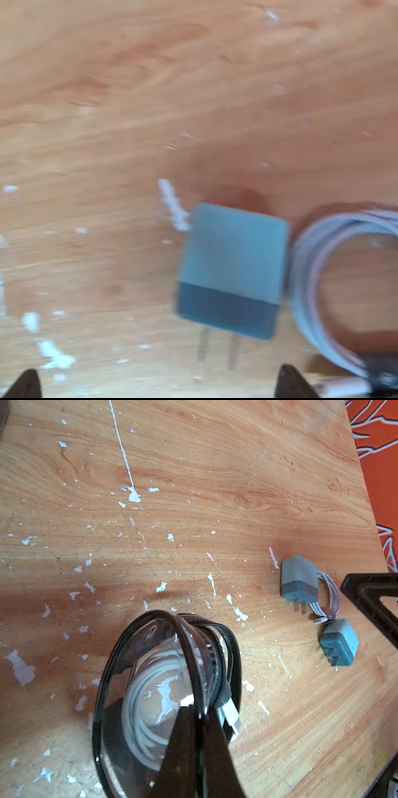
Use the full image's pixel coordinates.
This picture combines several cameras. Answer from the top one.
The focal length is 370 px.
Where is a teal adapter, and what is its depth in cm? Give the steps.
Position in the image: (232, 278)
Endpoints: (181, 261), (285, 281)
Size in the image = sqrt((285 - 181)^2 + (281 - 261)^2) = 106 px
True size ≈ 4.2 cm
Depth = focal length * true size / size in the image = 370 * 4.2 / 106 = 14.7 cm
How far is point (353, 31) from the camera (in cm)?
18.0
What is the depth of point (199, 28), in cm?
19.6
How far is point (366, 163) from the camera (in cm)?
17.0
